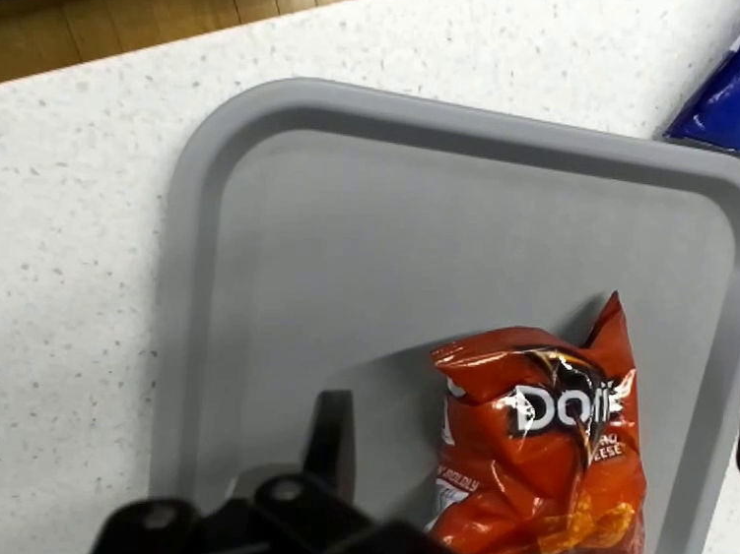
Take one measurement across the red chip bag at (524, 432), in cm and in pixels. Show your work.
Actual span ≈ 9.3 cm
Endpoints: (442, 434), (636, 430)
Span in pixels = √((636 - 442)² + (434 - 430)²) = 194 px
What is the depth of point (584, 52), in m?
0.332
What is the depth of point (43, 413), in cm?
31.5
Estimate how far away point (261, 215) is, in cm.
31.3
